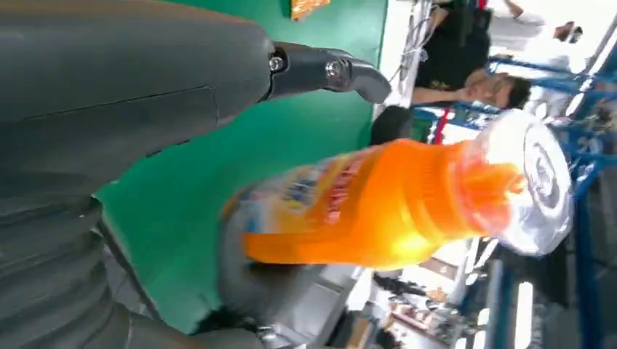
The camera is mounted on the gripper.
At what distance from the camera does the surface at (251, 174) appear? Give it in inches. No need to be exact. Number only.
19
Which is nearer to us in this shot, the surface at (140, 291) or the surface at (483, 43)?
surface at (140, 291)
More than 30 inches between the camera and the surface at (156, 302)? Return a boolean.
False
